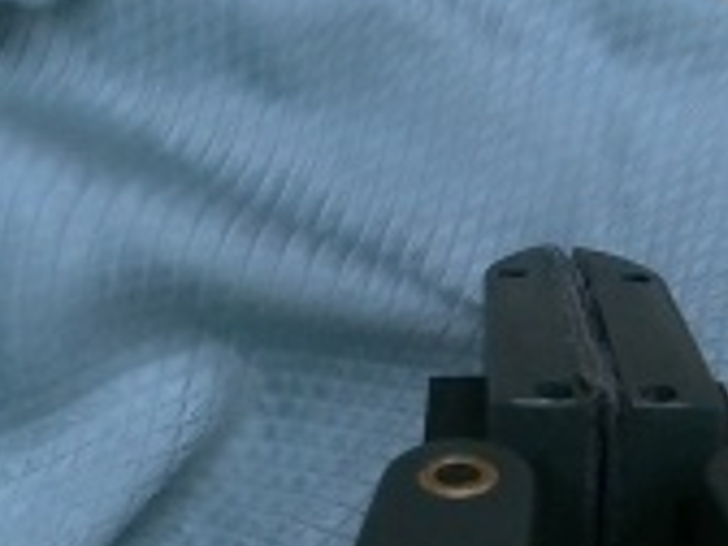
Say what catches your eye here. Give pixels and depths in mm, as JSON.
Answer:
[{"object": "cloth", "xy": [10, 214], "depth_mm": 100}]

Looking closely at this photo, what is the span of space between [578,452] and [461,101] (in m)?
0.049

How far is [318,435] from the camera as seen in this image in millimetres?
101

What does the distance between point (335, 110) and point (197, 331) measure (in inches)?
1.15

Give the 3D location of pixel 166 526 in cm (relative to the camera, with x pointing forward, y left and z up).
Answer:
(9.8, 2.0, -2.6)

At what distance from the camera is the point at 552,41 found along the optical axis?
0.375 ft

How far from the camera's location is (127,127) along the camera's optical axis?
106 millimetres

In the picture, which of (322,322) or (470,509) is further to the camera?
(322,322)

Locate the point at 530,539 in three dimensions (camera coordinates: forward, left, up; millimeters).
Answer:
(63, -11, -18)

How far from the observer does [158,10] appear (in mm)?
111

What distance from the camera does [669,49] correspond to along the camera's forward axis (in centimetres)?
11.8

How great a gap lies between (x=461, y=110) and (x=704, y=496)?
0.184ft

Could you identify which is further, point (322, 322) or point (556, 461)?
point (322, 322)

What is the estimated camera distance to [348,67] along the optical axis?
109mm

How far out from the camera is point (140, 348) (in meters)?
0.101

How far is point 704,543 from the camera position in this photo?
0.225ft
